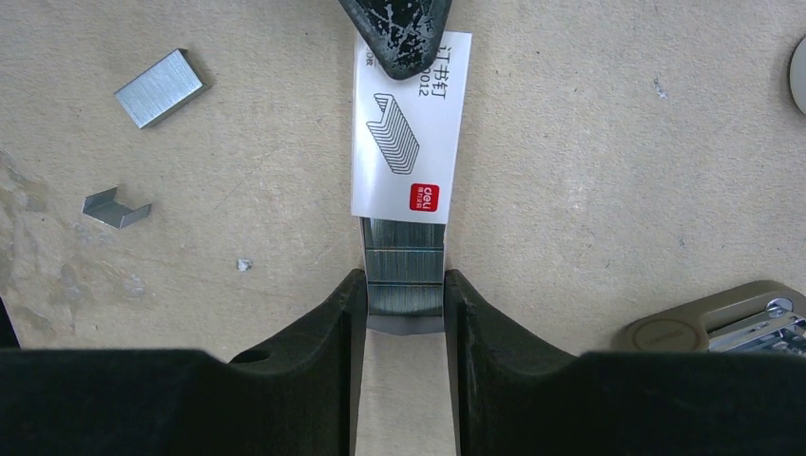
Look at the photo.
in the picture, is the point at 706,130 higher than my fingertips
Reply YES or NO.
YES
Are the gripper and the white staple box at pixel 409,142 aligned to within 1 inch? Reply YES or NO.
NO
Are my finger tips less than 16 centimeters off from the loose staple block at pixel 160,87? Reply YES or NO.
YES
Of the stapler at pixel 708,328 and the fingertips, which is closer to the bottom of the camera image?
the stapler at pixel 708,328
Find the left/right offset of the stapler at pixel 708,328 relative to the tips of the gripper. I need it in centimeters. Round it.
right by 11
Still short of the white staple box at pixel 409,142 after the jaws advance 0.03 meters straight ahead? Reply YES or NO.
NO
